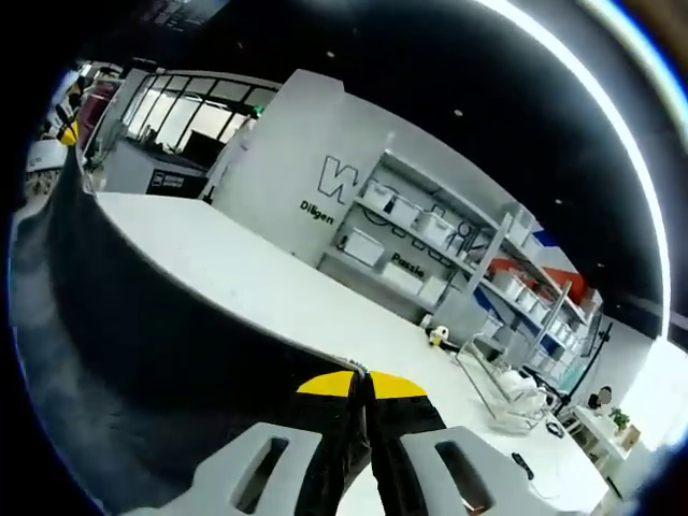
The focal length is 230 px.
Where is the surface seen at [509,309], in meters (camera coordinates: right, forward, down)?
(2.354, 2.922, 0.637)

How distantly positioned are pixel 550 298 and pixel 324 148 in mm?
4195

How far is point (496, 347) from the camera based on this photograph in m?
2.43

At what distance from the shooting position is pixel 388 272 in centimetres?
236.7

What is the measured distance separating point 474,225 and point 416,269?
0.97 m

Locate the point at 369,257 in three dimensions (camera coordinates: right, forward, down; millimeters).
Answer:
(130, 2416, -111)

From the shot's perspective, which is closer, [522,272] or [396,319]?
[396,319]

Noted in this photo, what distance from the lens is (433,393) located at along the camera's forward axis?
1.812 feet

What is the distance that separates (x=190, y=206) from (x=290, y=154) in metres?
2.00

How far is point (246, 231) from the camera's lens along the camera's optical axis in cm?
102.3

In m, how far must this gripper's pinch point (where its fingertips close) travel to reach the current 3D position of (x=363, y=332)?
0.62

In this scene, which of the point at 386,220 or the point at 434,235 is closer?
the point at 434,235

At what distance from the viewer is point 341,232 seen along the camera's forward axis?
8.788 feet

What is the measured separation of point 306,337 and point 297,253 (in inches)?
92.93

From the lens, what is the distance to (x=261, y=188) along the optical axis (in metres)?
2.56

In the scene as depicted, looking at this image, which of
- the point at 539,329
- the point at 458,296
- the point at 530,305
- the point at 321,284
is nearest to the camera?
the point at 321,284

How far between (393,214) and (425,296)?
94.9 centimetres

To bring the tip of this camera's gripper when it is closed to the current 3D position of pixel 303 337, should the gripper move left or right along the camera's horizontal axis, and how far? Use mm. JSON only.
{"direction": "left", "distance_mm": 138}

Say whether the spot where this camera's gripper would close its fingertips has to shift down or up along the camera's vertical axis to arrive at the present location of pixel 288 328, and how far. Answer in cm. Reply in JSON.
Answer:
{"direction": "down", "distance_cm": 8.8}

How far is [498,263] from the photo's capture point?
2.77m

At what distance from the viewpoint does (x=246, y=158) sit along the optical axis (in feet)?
7.92

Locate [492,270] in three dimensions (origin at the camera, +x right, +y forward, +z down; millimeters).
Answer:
(1900, 2785, 34)

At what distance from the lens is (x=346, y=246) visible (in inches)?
93.72

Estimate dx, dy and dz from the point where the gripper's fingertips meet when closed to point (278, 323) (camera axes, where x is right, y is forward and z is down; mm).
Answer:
(-197, 382, 76)

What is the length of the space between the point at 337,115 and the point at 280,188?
47.73 inches

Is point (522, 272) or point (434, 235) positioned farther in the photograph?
point (522, 272)

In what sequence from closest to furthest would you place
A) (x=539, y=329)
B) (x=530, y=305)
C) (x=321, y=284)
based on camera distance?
(x=321, y=284) < (x=530, y=305) < (x=539, y=329)
